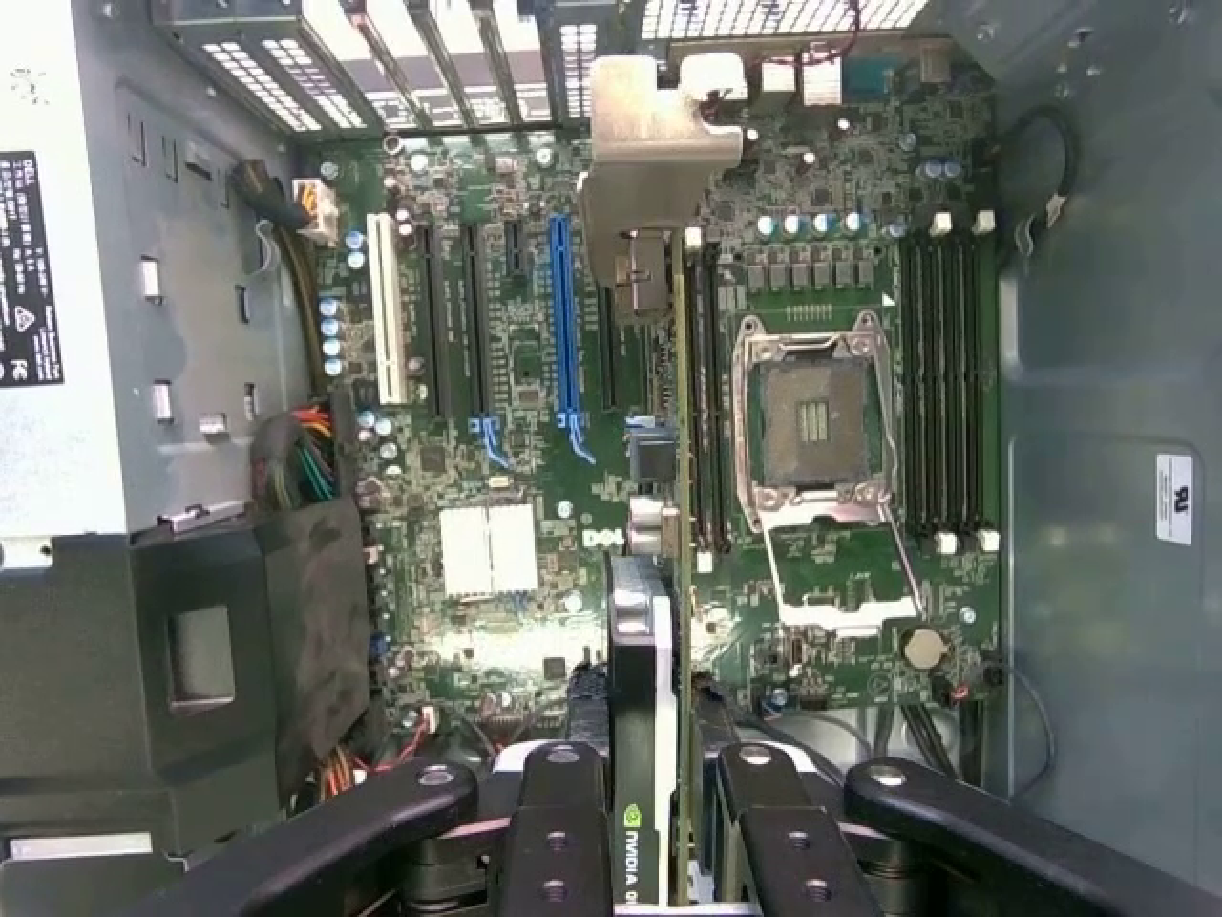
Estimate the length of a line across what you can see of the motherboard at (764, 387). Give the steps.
True span ≈ 30.4 cm
Edge pixels: (358, 405), (995, 378)
Apparent span = √((995 − 358)² + (405 − 378)²) = 638 px
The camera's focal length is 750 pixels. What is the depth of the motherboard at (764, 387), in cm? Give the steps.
Distance = focal length × true span ÷ apparent span = 750 × 30.4 ÷ 638 = 35.7 cm
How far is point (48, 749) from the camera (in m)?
0.218
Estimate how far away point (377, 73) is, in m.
0.284
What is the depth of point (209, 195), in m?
0.273
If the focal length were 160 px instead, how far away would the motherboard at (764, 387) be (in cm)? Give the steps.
Distance = focal length × true span ÷ apparent span = 160 × 30.4 ÷ 638 = 7.6 cm
